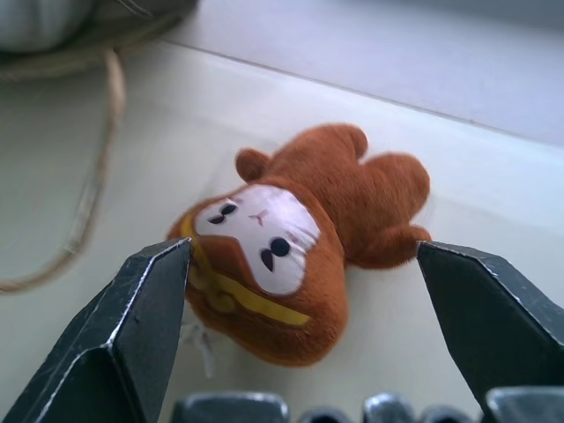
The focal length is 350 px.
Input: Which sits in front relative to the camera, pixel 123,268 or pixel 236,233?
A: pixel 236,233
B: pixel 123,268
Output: B
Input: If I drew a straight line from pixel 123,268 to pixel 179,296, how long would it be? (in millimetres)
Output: 24 mm
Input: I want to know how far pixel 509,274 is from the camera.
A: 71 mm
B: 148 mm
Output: A
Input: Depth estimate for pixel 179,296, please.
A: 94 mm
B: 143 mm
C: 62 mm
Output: A
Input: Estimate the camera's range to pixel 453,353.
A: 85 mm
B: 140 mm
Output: A
